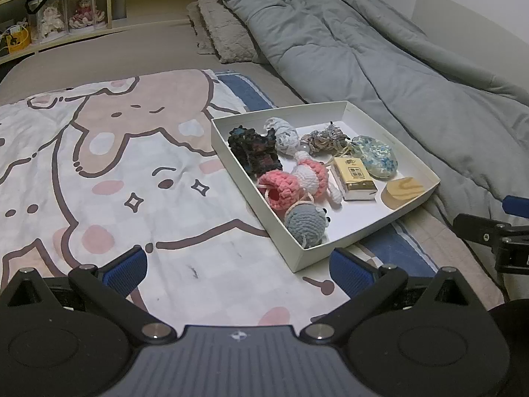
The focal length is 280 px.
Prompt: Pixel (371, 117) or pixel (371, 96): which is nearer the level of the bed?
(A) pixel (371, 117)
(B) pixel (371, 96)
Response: (A) pixel (371, 117)

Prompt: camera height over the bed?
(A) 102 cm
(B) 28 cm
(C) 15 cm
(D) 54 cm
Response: (B) 28 cm

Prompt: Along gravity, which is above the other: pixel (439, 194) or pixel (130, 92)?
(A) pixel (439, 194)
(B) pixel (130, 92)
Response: (A) pixel (439, 194)

